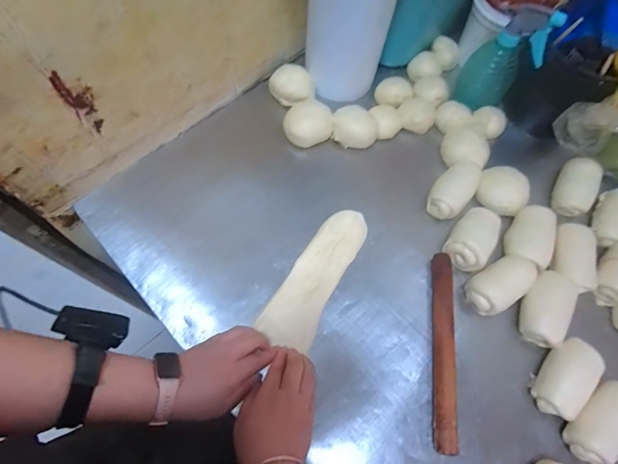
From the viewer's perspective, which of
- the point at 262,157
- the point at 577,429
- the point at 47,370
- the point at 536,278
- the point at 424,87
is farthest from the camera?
the point at 424,87

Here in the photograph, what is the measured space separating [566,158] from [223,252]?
57.0cm

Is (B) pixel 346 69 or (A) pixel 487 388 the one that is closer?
(A) pixel 487 388

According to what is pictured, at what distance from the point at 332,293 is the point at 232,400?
0.600 ft

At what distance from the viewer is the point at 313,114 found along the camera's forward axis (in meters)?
0.584

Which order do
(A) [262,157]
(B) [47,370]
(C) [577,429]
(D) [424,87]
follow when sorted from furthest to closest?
(D) [424,87]
(A) [262,157]
(C) [577,429]
(B) [47,370]

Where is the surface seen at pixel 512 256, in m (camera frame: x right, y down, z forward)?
(0.282, 0.034, 0.513)

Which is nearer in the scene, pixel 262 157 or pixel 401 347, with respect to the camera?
pixel 401 347

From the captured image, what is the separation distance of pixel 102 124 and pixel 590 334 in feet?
2.418

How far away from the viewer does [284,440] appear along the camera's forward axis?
1.252ft

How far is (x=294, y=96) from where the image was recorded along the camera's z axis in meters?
0.625

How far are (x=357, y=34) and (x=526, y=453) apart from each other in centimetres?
61.4

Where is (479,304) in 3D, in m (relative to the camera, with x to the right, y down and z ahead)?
(0.225, 0.096, 0.488)

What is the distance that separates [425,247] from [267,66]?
40.9cm

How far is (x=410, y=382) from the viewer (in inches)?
18.36

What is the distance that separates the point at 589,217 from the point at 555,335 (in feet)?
0.737

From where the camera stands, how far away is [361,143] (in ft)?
1.999

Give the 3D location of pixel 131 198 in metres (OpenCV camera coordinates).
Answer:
(-0.268, -0.051, 0.561)

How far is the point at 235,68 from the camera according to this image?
0.597 metres

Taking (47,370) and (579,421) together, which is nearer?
(47,370)

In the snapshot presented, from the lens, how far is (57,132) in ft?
1.489

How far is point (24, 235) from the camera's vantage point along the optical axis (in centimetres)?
54.1

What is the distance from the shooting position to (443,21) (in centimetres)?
64.9
